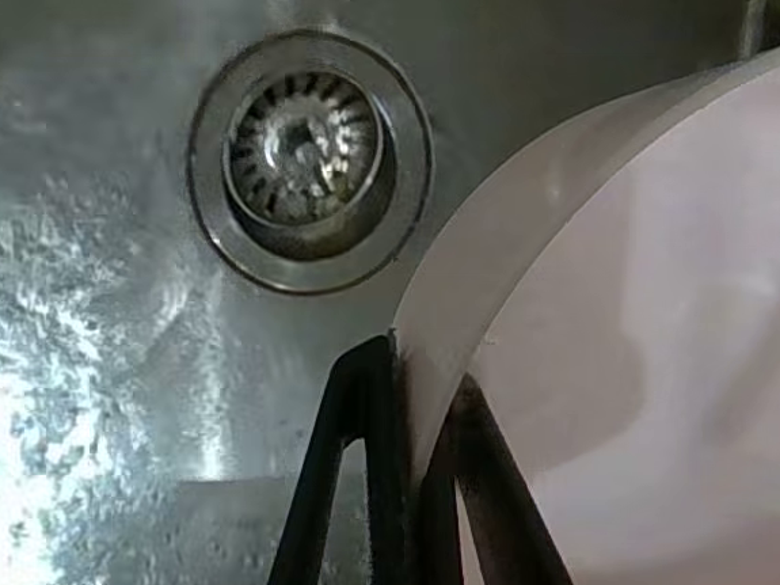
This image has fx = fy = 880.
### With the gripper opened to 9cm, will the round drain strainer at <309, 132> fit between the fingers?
no

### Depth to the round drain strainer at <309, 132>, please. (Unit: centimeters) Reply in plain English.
Seen from the camera, the round drain strainer at <309, 132> lies at a depth of 40.6cm.

